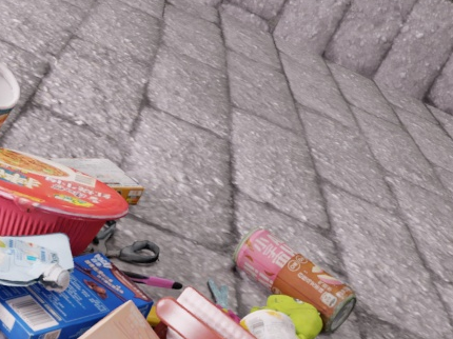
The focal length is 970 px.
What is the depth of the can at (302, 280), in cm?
115.0
